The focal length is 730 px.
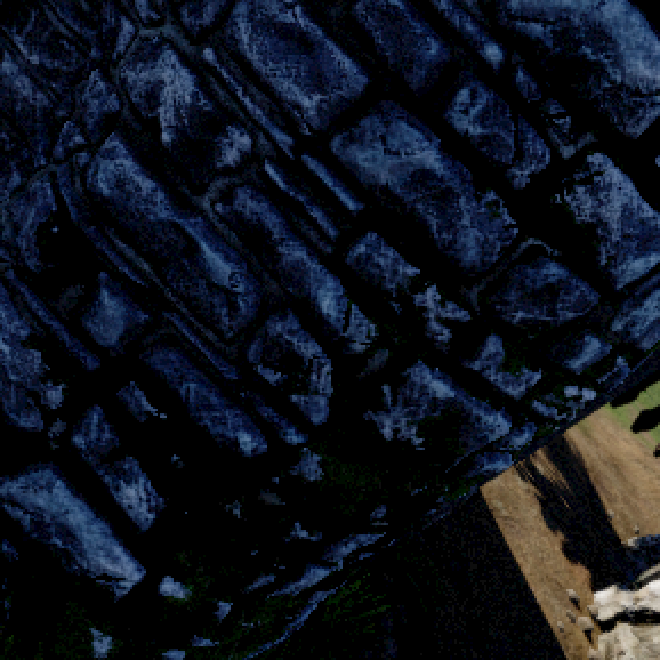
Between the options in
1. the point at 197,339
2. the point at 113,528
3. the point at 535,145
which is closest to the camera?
the point at 535,145

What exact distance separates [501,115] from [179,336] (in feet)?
7.20

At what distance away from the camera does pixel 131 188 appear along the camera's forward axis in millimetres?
4018

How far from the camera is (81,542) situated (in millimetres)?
4705

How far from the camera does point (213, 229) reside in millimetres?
3989

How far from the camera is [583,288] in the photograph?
12.3 feet

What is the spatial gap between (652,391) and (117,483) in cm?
3210

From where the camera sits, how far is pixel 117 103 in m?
4.21

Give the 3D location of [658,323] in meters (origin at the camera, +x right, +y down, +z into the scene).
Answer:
(1.86, -0.06, 4.12)

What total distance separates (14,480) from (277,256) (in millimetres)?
2312

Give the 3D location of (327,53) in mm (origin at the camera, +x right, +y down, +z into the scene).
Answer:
(-15, -1407, 3569)

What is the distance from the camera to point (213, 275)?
4036mm

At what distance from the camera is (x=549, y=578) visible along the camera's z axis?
40.7ft

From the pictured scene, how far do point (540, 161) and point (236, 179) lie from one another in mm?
1589

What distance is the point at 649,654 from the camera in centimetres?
1148

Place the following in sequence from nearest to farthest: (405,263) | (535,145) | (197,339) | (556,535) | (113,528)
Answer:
(535,145) → (405,263) → (197,339) → (113,528) → (556,535)

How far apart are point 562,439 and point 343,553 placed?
13.9 meters

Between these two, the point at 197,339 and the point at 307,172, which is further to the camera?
the point at 197,339

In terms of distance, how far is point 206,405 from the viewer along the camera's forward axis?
14.1 feet

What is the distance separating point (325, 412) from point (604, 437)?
2000 cm

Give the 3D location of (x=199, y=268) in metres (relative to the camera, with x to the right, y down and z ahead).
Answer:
(-0.72, -0.36, 4.05)

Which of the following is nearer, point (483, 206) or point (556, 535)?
point (483, 206)

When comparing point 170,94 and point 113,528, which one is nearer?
point 170,94
